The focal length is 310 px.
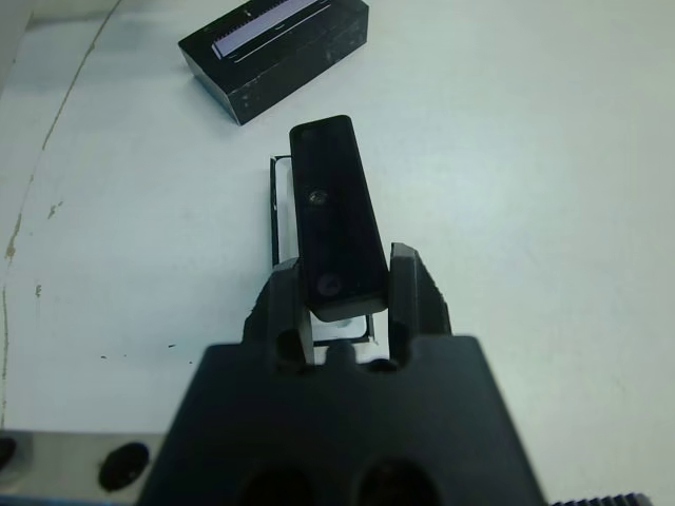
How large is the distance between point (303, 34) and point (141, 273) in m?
0.181

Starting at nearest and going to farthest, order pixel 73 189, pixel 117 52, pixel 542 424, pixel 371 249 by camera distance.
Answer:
pixel 371 249
pixel 542 424
pixel 73 189
pixel 117 52

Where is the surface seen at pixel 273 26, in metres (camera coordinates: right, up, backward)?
(-0.048, 0.157, -0.199)

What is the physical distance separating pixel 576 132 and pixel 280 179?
0.213 metres

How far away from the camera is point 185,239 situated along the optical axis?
0.642 ft

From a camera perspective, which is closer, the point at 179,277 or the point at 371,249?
the point at 371,249

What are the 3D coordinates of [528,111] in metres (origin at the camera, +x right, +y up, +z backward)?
(0.131, 0.116, -0.227)

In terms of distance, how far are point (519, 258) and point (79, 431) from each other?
0.276 meters

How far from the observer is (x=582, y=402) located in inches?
7.12

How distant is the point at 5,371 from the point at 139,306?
86 millimetres

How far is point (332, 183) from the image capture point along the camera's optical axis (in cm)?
12.3

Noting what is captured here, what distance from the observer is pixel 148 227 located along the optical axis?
0.645 ft

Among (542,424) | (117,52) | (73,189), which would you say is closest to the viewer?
(542,424)

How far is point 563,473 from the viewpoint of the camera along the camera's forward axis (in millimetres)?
172

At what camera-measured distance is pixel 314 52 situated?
0.206 metres

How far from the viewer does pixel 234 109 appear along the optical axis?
0.645ft

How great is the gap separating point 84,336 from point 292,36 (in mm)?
222

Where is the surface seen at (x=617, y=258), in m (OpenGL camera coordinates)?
(0.175, 0.008, -0.202)

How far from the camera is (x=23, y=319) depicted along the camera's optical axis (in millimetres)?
181

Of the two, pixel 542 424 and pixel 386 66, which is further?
pixel 386 66

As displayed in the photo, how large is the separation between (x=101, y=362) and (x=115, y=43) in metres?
0.231

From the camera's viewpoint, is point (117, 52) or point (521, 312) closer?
point (521, 312)

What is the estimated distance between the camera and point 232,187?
0.672ft
